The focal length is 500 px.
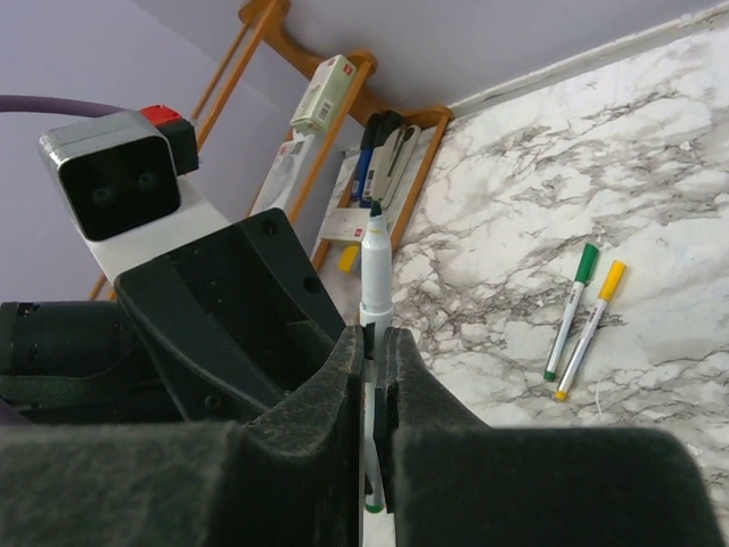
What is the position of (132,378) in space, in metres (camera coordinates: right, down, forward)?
(-0.118, 0.054, 0.260)

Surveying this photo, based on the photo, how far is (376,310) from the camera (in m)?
0.14

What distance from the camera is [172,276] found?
0.20m

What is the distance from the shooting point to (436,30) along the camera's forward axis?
0.64m

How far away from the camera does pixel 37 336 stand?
24.5 cm

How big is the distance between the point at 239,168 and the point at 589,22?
1.854 feet

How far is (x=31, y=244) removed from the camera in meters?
0.66

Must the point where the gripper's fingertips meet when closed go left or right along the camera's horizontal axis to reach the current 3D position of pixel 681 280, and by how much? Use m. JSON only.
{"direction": "right", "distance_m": 0.268}

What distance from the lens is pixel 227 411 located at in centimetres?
19.7

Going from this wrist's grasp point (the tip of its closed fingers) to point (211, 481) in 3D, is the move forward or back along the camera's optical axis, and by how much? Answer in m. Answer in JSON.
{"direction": "back", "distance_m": 0.116}

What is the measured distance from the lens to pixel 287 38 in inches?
28.92

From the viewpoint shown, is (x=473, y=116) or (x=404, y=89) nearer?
(x=473, y=116)

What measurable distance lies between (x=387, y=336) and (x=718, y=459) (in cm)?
34.1

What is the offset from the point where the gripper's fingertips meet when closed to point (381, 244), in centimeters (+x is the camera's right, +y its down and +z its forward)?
(0.0, -2.7, -2.0)

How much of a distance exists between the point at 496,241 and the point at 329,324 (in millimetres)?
412

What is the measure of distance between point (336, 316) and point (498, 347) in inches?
13.61

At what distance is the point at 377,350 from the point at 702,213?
416mm

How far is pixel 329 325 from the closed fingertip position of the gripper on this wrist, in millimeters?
61

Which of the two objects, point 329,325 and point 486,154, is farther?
point 486,154

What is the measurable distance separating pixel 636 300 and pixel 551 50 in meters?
0.37

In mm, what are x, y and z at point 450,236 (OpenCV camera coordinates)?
(113, -48, 638)

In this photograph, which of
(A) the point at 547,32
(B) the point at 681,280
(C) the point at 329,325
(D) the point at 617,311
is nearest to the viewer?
(C) the point at 329,325

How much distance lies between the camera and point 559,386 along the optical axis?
0.44 m

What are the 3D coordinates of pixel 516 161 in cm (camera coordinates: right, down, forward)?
(19.1, -14.1, 60.7)

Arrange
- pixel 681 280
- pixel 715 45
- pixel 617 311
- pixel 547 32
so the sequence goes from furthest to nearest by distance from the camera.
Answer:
1. pixel 547 32
2. pixel 715 45
3. pixel 617 311
4. pixel 681 280

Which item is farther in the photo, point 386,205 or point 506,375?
point 386,205

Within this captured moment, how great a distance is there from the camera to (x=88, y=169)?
0.19 meters
